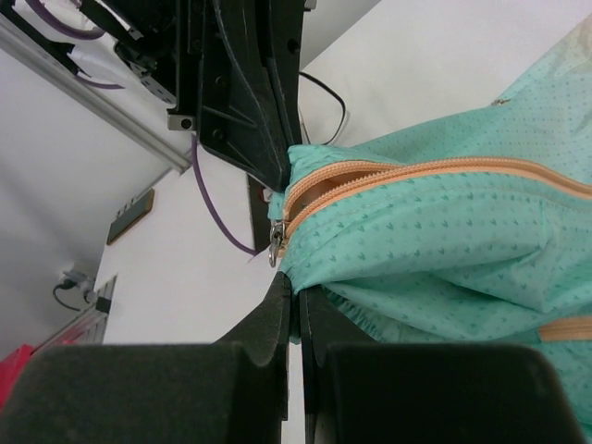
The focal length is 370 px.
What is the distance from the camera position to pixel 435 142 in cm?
28.5

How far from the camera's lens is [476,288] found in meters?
0.143

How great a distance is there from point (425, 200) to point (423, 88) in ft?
1.236

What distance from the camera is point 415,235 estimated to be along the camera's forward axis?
0.121 metres

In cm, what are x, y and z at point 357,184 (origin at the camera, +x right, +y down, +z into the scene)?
(2.1, -1.5, 13.3)

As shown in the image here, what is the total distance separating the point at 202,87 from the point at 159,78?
0.396ft

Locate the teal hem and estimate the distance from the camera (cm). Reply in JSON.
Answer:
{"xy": [444, 232], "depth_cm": 12.2}

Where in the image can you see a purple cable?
(213, 211)

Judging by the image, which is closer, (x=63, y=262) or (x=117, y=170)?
(x=117, y=170)

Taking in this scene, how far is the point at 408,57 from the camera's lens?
495mm

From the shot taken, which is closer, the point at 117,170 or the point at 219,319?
the point at 219,319

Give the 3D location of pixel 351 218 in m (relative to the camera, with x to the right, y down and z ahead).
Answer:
(0.018, -0.002, 0.125)

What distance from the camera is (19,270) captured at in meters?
1.043

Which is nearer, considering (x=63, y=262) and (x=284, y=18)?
(x=284, y=18)

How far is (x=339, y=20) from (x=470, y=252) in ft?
2.326

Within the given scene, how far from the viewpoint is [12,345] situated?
4.186 ft

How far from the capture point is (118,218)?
895 millimetres

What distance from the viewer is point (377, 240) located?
0.119m

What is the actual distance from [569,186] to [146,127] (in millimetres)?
748
